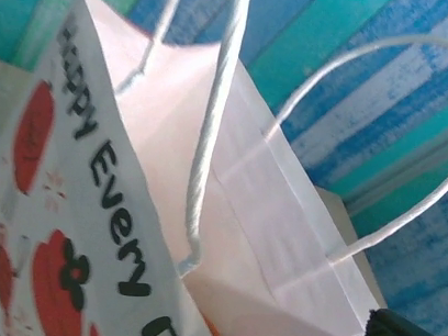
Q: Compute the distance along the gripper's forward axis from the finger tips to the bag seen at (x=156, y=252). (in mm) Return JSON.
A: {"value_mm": 46}
